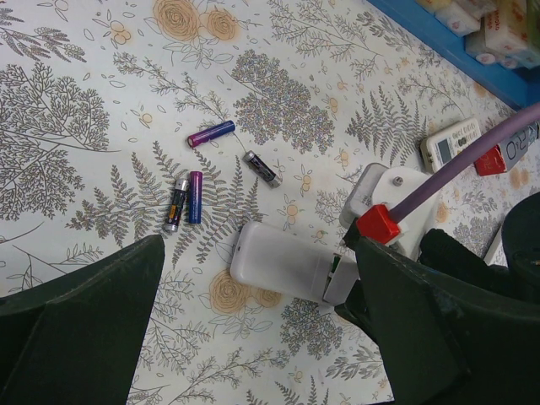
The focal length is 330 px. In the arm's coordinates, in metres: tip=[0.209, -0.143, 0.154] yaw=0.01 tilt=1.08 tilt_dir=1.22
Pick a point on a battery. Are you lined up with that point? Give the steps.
Battery: at (180, 186)
Spot straight below the gripper: (167, 241)
Gap right in the image ≈ 0.006 m
Gap up in the image ≈ 0.044 m
Image right, in the arm's axes = (cos(yaw), sin(yaw)) = (cos(0.01), sin(0.01)) = (1.000, 0.010)
Image up, in the arm's axes = (-sin(yaw), cos(yaw)) = (-0.010, 1.000)
Move = gap right × image right + gap up × image up = 0.006 × (1.000, 0.010) + 0.044 × (-0.010, 1.000) = (0.006, 0.044) m
New position = tip + move = (0.209, -0.143) + (0.006, 0.044) = (0.215, -0.099) m
Distance to move = √(0.006² + 0.044²) = 0.044 m
Lined up (within 0.02 m)? 0.044 ≥ 0.02, so no
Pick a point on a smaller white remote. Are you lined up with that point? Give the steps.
Smaller white remote: at (440, 148)
Spot straight below the gripper: (167, 241)
Gap right in the image ≈ 0.337 m
Gap up in the image ≈ 0.119 m
Image right, in the arm's axes = (cos(yaw), sin(yaw)) = (cos(0.01), sin(0.01)) = (1.000, 0.010)
Image up, in the arm's axes = (-sin(yaw), cos(yaw)) = (-0.010, 1.000)
Move = gap right × image right + gap up × image up = 0.337 × (1.000, 0.010) + 0.119 × (-0.010, 1.000) = (0.336, 0.122) m
New position = tip + move = (0.209, -0.143) + (0.336, 0.122) = (0.545, -0.021) m
Distance to move = √(0.336² + 0.122²) = 0.357 m
Lined up (within 0.02 m)? 0.357 ≥ 0.02, so no
